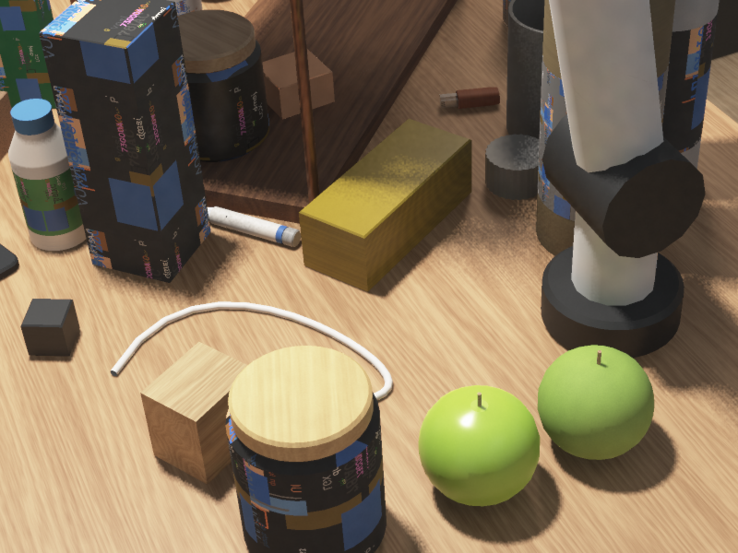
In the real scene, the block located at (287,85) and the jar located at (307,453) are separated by 487 millimeters, point to point.
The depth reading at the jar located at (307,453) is 737 millimeters.
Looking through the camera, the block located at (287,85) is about 1148 millimeters away.
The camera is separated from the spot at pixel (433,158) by 1047 millimeters.
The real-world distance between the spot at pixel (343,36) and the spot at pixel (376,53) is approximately 46 millimeters.
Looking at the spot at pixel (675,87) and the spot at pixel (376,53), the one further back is the spot at pixel (376,53).
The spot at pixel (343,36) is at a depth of 1269 millimeters.
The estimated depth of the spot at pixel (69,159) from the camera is 987 millimeters.
